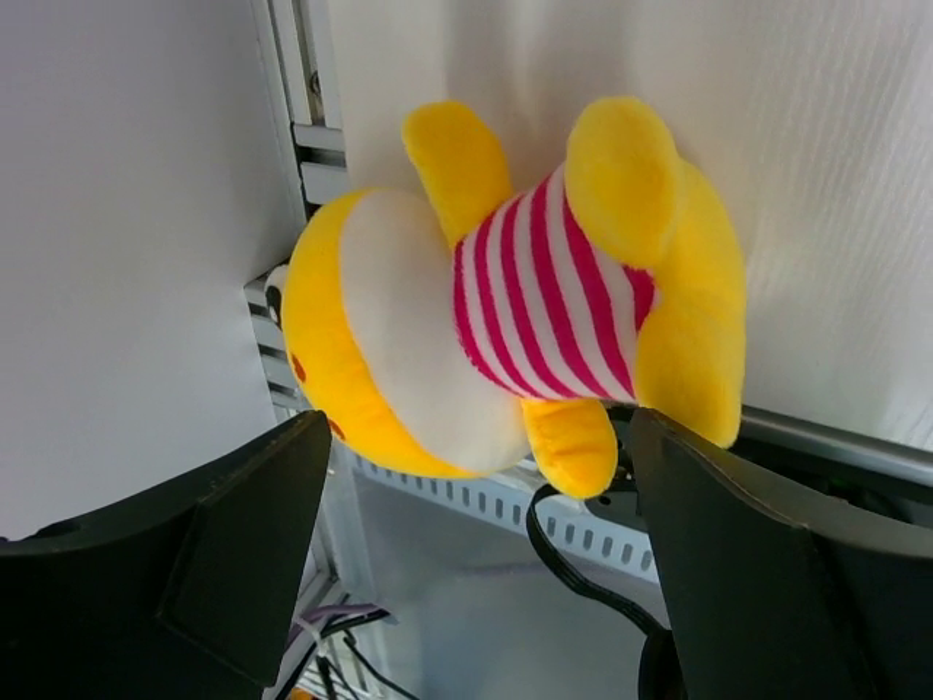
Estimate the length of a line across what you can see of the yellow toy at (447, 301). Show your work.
True span ~ 15.6 cm
Edges: (283, 306), (743, 294)
Apparent span = sqrt((743 - 283)**2 + (306 - 294)**2) = 460 px
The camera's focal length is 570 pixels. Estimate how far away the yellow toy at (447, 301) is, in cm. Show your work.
Distance = focal length * true span / apparent span = 570 * 15.6 / 460 = 19.3 cm
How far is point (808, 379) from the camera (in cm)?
21.7
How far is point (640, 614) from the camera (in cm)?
32.3
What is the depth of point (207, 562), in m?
0.09
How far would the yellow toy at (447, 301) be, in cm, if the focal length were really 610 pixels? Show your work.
Distance = focal length * true span / apparent span = 610 * 15.6 / 460 = 20.7 cm
